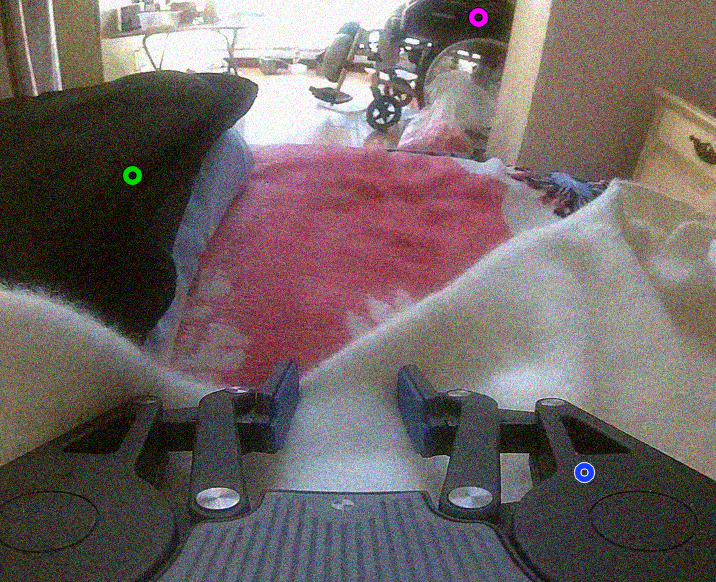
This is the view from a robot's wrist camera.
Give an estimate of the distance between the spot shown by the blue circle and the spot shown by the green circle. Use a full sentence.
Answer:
The straight-line distance between the spot shown by the blue circle and the spot shown by the green circle is 163mm.
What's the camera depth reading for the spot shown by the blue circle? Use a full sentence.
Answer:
In camera coordinates, the spot shown by the blue circle has a depth of 65mm.
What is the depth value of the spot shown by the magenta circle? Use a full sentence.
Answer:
The depth of the spot shown by the magenta circle is 1365mm.
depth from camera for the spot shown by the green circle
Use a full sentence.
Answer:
The spot shown by the green circle lies at roughly 138mm from the camera.
